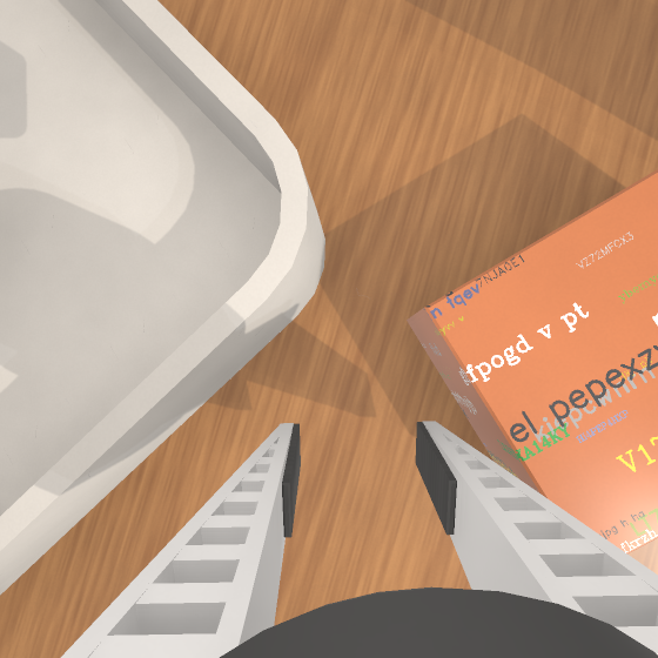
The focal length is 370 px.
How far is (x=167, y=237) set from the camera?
16.1 cm

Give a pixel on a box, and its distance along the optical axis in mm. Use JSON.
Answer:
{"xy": [566, 363], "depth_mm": 102}

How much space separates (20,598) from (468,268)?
0.785 feet

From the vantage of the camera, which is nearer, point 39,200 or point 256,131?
point 256,131

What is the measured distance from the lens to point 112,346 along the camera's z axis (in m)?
0.160

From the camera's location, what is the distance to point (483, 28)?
0.156 meters

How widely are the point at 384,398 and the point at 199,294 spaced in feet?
0.296

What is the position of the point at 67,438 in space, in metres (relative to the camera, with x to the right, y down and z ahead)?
(-0.113, 0.048, 0.159)

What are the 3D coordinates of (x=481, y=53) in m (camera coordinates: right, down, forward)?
(0.065, -0.117, 0.156)

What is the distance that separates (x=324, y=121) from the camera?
0.526 feet

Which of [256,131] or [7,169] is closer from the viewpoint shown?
[256,131]

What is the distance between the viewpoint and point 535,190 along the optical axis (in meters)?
0.150

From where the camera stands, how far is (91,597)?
0.516ft

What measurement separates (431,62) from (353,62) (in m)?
0.034

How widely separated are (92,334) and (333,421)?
11.2 cm

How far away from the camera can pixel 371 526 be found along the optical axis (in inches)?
5.84

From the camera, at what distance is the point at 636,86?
5.86 inches
